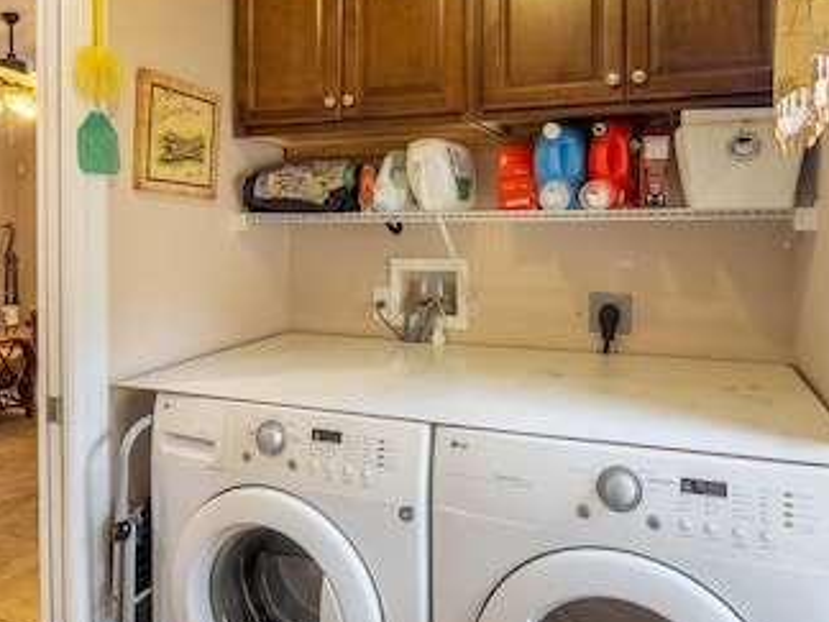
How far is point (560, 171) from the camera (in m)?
1.635
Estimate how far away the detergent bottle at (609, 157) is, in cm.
161.0
